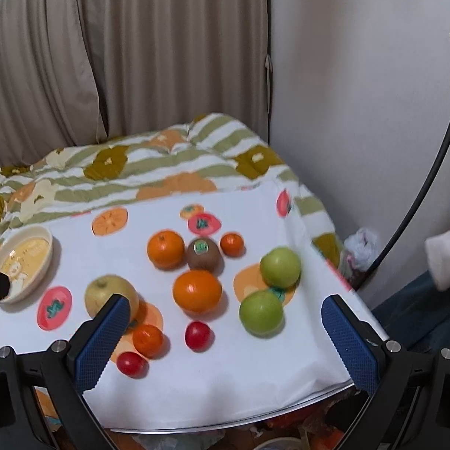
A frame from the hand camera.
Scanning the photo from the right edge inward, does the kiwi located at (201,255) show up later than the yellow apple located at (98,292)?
No.
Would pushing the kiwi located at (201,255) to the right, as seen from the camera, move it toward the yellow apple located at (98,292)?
No.
